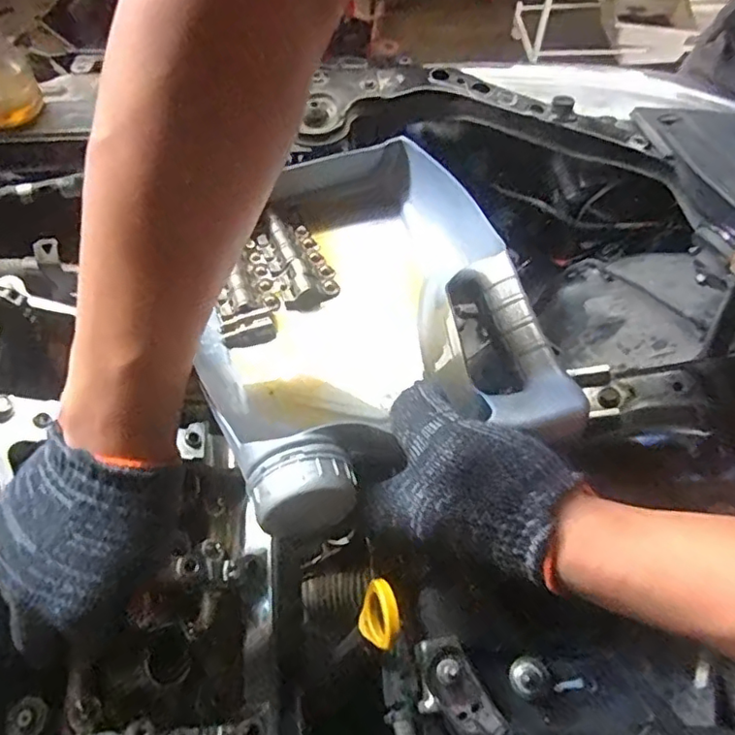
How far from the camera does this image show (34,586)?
0.298 metres

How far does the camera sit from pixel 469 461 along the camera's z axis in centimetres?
26.4

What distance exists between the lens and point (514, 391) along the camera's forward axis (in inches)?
12.90

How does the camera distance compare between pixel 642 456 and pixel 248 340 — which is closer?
pixel 642 456

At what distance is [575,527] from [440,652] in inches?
4.61

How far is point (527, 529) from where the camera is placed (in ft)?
0.878

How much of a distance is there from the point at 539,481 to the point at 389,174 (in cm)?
31.1

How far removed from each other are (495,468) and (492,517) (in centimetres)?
2.3

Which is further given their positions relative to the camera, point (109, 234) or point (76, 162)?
point (76, 162)

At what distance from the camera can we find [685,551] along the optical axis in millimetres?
252

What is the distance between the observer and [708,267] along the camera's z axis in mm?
452

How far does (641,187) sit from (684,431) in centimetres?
36.0

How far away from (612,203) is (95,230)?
21.14 inches

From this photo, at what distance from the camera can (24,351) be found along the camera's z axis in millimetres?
474

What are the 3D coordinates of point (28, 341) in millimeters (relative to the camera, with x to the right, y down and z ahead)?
(-273, -21, 475)

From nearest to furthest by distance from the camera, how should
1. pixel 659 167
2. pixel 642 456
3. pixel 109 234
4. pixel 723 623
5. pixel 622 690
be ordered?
pixel 723 623 → pixel 109 234 → pixel 622 690 → pixel 642 456 → pixel 659 167

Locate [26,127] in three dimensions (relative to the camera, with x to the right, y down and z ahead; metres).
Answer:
(-0.345, -0.243, 0.596)

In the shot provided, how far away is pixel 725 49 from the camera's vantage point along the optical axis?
0.607 metres

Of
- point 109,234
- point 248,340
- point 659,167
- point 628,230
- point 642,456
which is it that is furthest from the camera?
point 628,230

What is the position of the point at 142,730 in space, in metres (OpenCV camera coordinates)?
(-0.137, 0.220, 0.357)

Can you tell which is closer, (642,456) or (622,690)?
(622,690)

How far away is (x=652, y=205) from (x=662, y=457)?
37.9cm

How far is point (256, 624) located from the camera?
0.431 m
